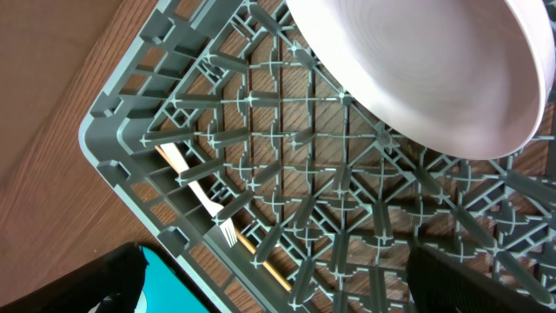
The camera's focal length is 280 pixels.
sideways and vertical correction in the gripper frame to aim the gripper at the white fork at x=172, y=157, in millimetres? 130 millimetres to the left / 77 millimetres down.
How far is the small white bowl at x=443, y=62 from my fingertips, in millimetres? 165 millimetres.
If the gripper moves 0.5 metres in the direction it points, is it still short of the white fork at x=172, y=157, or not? No.
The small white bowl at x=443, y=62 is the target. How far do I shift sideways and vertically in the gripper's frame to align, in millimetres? 106 millimetres to the right / 51 millimetres up.
